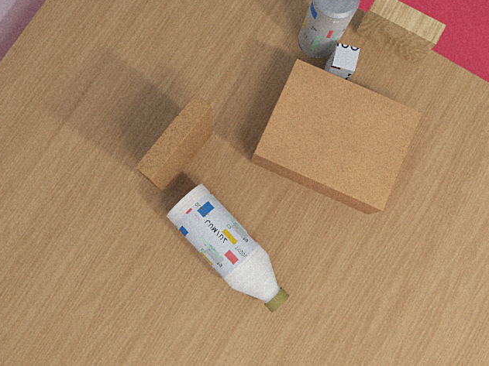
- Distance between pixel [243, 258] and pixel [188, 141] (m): 0.15
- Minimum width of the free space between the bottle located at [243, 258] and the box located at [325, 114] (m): 0.07
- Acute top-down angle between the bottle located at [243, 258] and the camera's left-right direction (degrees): 47
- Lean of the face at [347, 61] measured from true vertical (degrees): 90
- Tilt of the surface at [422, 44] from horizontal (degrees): 90
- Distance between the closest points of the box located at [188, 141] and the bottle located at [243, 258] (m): 0.03
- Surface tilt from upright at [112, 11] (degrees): 90
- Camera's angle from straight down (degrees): 8
